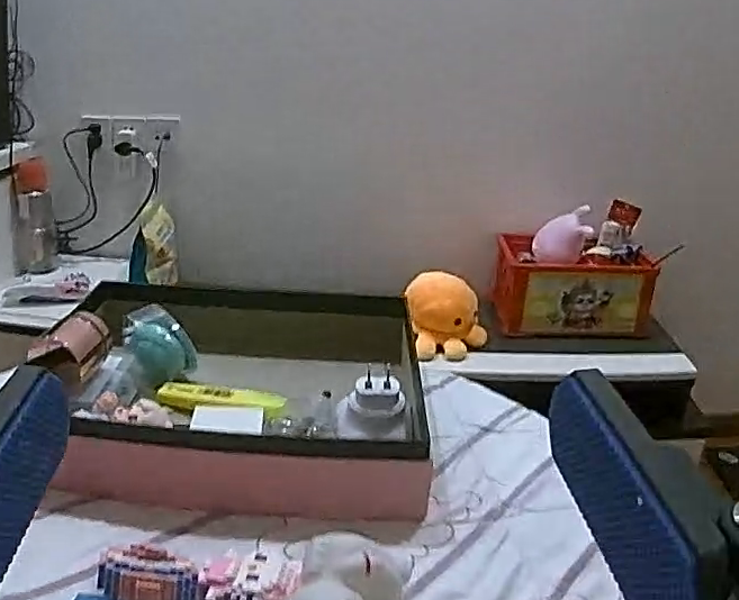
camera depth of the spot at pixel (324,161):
1.5 metres.
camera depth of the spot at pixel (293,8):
1.4 metres.
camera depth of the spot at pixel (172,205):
1.5 metres.
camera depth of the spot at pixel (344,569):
0.3 metres.
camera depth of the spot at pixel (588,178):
1.5 metres.
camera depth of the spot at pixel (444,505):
0.4 metres.
